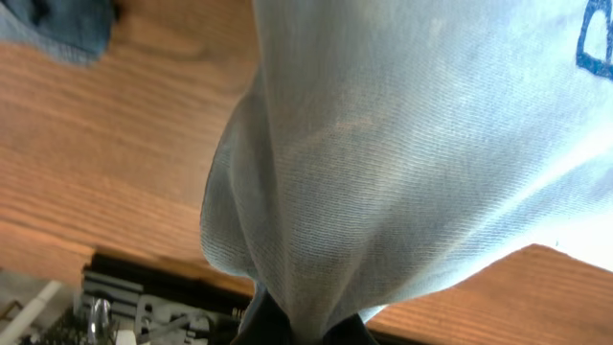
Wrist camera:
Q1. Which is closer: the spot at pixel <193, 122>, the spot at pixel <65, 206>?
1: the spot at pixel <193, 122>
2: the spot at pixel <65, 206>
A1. 1

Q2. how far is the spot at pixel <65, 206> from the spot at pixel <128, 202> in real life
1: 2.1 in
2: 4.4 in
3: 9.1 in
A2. 1

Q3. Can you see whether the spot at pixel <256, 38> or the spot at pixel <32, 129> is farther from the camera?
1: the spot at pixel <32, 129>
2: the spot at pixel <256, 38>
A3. 1

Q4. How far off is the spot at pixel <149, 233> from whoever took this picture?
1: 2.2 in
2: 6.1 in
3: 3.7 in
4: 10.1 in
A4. 4

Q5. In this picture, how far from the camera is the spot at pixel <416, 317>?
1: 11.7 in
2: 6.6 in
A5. 1

